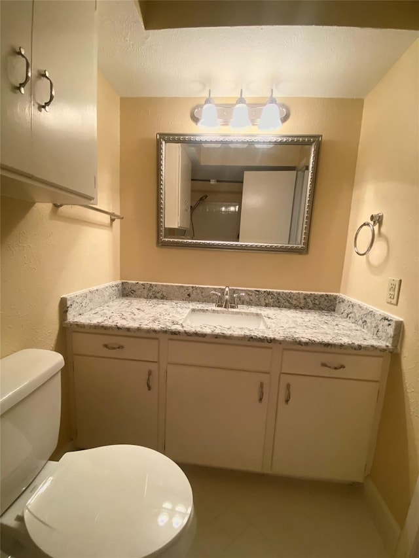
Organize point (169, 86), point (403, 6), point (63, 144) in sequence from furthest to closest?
point (169, 86)
point (403, 6)
point (63, 144)

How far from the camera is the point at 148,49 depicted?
1.11 metres

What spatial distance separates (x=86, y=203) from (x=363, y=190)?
1464mm

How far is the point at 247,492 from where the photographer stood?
1.20m

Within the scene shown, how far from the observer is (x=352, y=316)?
134cm

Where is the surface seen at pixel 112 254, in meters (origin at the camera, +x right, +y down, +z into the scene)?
(-0.65, -0.16, 1.56)

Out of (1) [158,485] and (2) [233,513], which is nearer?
(1) [158,485]

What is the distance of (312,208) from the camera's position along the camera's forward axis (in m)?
1.48

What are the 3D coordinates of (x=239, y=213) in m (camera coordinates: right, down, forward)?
(0.19, -0.42, 1.50)

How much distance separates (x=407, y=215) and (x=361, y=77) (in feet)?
2.67

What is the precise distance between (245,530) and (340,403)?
0.71 m

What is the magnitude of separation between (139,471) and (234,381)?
20.5 inches

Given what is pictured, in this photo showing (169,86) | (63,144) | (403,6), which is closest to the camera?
(63,144)

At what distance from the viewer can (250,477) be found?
50.6 inches

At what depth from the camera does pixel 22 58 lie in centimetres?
56

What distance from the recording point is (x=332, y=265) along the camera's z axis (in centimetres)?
153

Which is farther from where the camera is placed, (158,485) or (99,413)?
(99,413)

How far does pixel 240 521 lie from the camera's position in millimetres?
1073

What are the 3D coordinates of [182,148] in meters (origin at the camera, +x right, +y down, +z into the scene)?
(-0.17, -0.85, 1.50)

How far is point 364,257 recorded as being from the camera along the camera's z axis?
130cm

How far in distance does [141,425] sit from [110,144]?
5.31 feet

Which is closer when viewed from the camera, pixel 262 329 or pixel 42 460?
pixel 42 460

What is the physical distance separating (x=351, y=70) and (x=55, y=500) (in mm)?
2147
